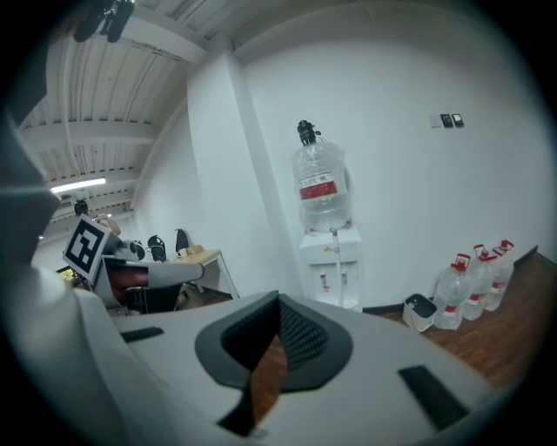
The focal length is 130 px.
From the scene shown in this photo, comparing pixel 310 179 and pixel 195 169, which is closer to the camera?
pixel 310 179

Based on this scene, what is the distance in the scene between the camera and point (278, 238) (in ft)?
2.691

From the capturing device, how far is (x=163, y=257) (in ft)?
5.788

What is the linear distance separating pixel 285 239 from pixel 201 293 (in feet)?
6.526

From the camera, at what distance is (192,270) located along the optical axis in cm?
15.1

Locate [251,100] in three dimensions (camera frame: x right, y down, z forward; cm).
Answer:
(-21.3, -94.5, 79.6)

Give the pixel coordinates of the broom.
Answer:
[338, 262]

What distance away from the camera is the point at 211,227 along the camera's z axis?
4.434 ft

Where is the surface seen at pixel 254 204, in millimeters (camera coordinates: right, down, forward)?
(-140, -102, 754)

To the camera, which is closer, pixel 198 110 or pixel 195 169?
pixel 198 110

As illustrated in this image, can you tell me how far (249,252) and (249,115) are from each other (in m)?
0.941

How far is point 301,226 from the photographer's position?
92.5 cm

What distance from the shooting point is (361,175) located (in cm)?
68.3

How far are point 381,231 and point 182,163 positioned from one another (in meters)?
2.121

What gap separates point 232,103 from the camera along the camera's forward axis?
0.647 meters

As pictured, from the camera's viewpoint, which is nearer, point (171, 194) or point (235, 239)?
point (235, 239)

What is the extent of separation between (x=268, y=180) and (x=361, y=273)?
2.497 ft

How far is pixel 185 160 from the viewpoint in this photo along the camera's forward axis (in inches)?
51.51
